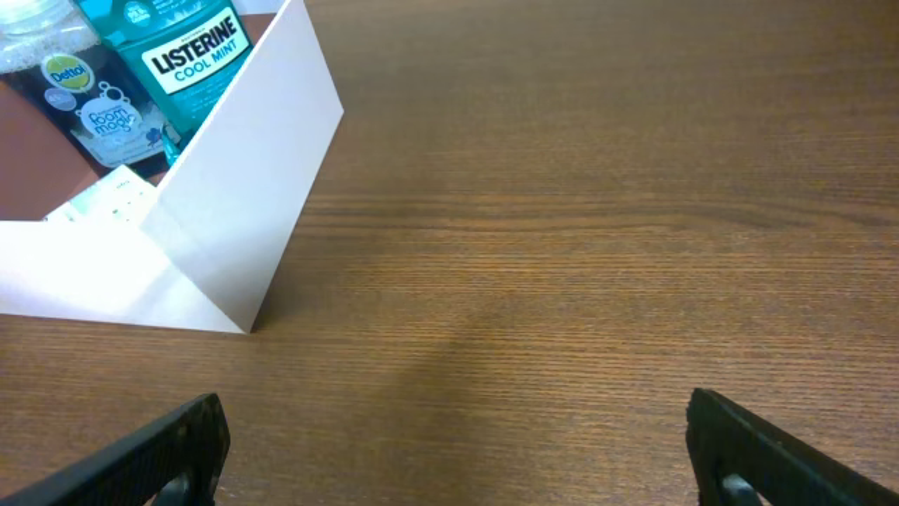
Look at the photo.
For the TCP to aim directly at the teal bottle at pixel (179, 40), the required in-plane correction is 0.146m left and 0.074m up.
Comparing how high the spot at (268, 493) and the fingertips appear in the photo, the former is lower.
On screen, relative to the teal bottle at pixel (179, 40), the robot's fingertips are lower.
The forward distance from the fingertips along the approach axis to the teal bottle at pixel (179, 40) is 0.197m.
